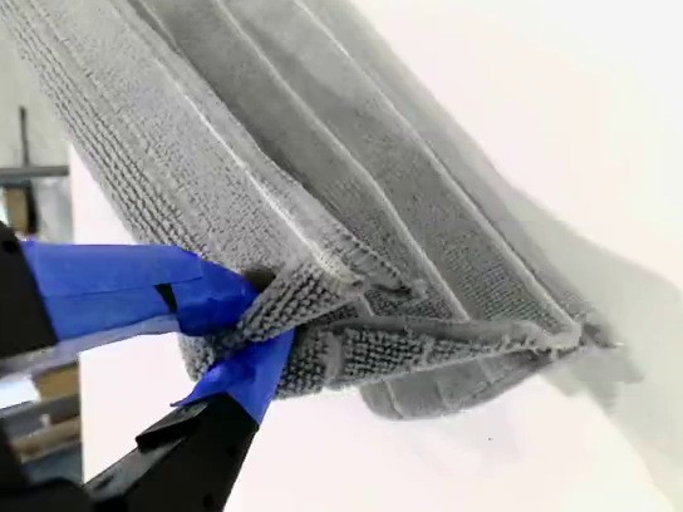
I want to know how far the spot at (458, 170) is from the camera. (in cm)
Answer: 21.8 centimeters
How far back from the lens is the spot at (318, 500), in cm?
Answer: 33.7 centimeters
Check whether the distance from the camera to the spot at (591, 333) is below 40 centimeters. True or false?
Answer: true
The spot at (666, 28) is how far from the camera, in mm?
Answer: 166 millimeters
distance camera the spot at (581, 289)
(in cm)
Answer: 19.9 centimeters
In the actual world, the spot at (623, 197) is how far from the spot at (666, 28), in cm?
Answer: 5.0 centimeters
